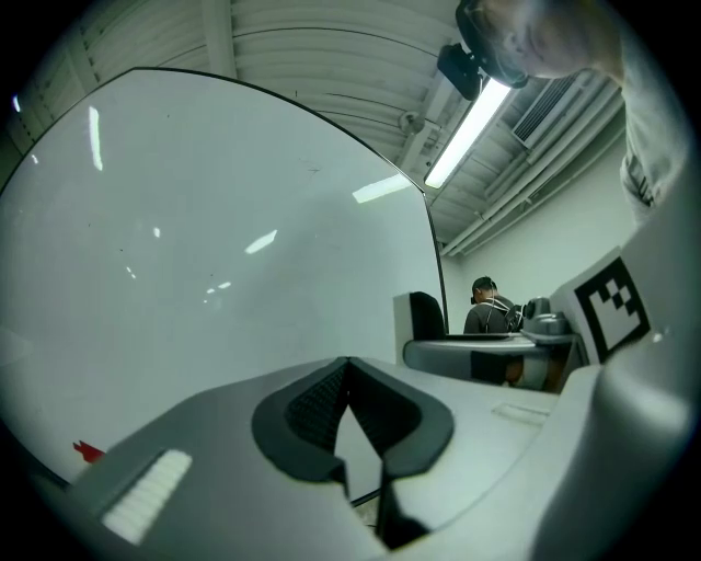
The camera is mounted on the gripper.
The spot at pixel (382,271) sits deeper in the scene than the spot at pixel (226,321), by 161 millimeters.
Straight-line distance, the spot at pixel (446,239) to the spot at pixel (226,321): 2678 millimeters.
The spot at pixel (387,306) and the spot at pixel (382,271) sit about 67 millimeters from each other.
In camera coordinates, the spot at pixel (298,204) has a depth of 242 millimeters.
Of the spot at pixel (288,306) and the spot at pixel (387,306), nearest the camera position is the spot at pixel (288,306).
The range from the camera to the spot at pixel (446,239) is 2228 millimeters.
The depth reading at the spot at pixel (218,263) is 160 millimeters.
